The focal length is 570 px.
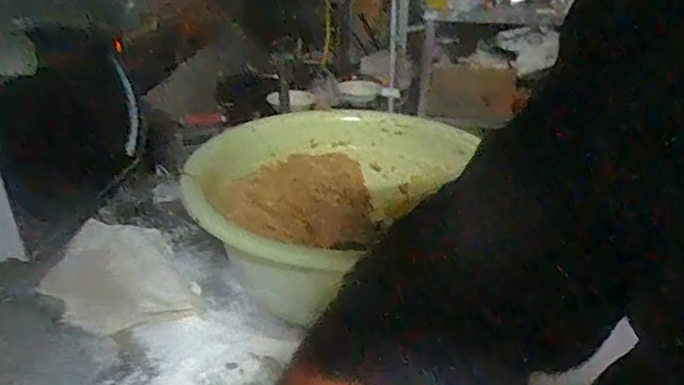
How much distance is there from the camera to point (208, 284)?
0.79 m

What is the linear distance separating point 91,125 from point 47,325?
0.863 feet

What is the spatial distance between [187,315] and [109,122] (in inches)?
10.92

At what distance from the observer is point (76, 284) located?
76.5 centimetres

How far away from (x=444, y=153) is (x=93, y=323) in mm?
571

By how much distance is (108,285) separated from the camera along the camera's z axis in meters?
0.76

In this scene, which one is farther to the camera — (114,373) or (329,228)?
(329,228)

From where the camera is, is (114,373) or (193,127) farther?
(193,127)

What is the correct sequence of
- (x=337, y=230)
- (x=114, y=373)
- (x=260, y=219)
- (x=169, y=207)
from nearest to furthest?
(x=114, y=373) → (x=260, y=219) → (x=337, y=230) → (x=169, y=207)

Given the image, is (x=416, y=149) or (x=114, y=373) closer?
(x=114, y=373)

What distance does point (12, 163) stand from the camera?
0.80 metres

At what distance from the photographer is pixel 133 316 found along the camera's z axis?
727mm

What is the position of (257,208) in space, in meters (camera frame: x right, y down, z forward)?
(-0.119, 0.023, 0.798)

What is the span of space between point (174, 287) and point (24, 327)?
7.32 inches

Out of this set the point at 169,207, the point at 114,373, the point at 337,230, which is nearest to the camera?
the point at 114,373

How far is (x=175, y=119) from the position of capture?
0.78m

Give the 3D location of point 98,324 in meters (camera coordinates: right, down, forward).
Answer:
(-0.307, 0.166, 0.713)

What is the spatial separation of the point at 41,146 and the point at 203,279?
28.7 cm

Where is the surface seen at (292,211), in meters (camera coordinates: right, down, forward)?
(-0.073, 0.028, 0.840)

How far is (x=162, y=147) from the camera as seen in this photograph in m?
0.84

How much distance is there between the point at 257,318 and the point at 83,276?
252 mm

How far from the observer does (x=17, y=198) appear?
2.763 ft

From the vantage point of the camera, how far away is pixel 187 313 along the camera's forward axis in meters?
0.73
